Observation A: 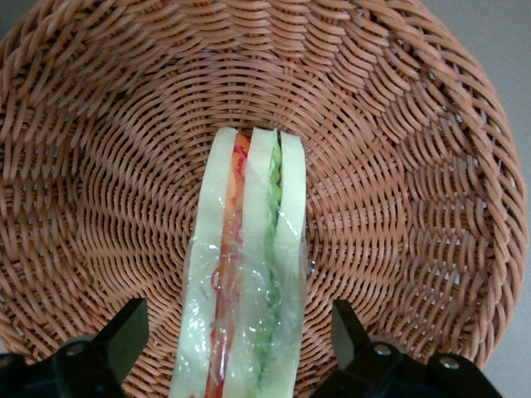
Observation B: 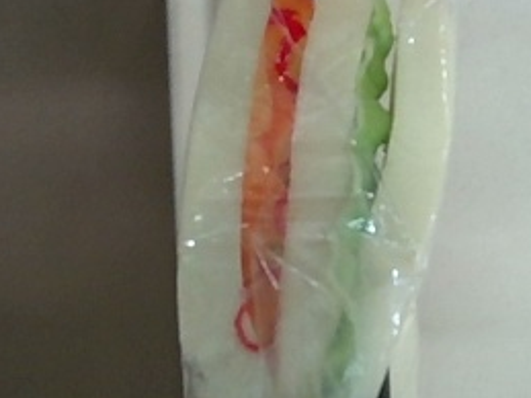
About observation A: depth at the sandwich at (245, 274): 13 cm
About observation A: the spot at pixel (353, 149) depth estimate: 19 cm
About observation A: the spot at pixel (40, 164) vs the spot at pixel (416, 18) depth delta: 6 cm
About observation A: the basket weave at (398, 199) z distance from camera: 19 cm
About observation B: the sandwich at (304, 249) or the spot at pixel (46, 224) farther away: the spot at pixel (46, 224)
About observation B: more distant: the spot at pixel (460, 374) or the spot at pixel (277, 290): the spot at pixel (460, 374)
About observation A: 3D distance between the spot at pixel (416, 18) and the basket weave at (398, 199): 10 cm
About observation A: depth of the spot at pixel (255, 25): 17 cm
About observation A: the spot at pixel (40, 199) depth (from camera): 20 cm
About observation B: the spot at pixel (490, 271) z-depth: 25 cm
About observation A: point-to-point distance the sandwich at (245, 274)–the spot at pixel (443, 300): 12 cm
